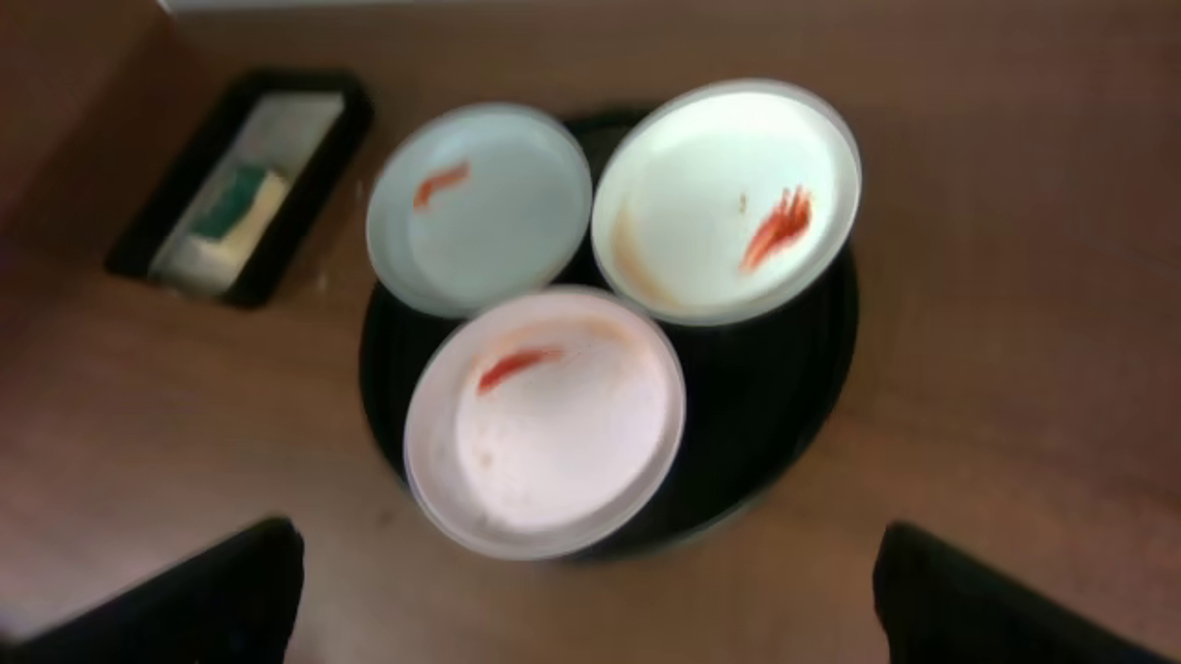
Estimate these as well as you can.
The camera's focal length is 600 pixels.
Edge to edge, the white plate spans 7.3 inches.
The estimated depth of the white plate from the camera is 16.0 inches.
